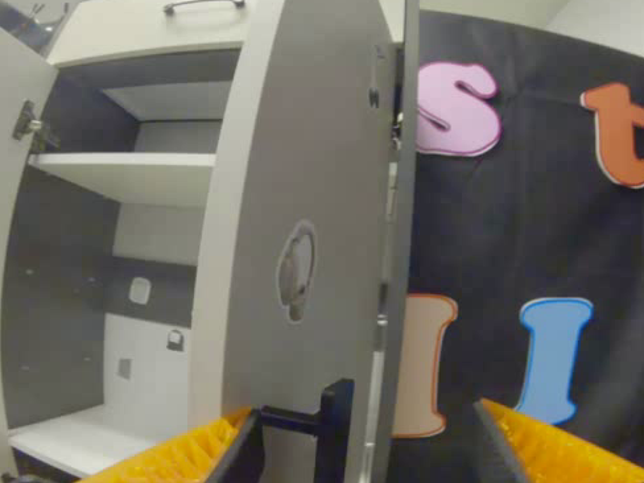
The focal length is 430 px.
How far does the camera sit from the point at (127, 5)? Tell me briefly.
47 cm from the camera.
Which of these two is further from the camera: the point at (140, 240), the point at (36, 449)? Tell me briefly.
The point at (140, 240) lies farther out.
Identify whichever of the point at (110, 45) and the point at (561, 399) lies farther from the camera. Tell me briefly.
The point at (561, 399) is further.
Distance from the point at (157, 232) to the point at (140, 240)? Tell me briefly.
The distance is about 4 cm.
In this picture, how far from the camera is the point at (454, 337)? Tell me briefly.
Around 72 cm.
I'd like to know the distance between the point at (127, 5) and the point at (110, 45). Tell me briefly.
About 8 cm apart.
